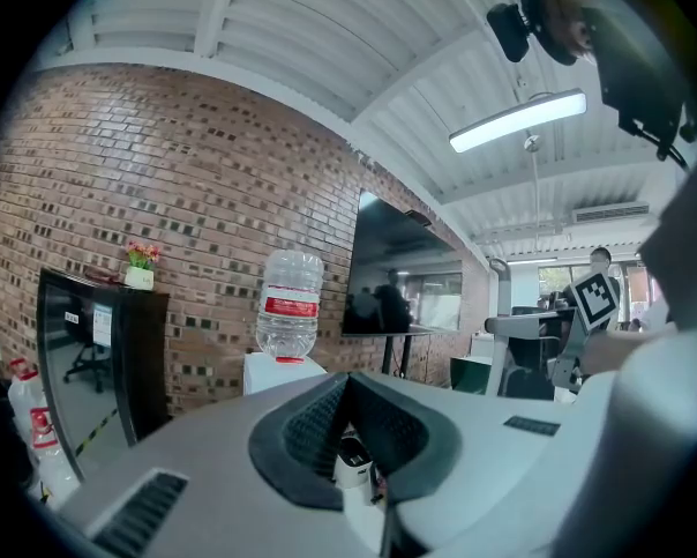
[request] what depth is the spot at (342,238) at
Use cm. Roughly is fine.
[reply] 128 centimeters
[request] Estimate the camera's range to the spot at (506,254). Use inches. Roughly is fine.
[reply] 164 inches
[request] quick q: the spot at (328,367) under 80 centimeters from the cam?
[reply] no
